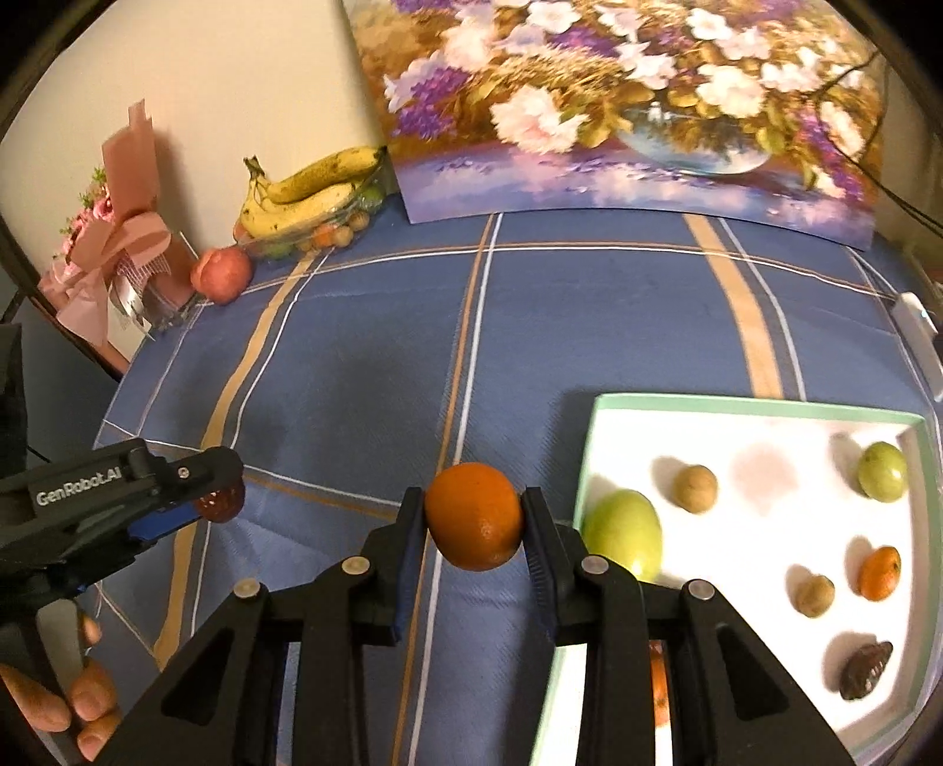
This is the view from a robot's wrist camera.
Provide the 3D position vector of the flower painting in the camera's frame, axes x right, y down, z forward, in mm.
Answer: [125, -255, 236]
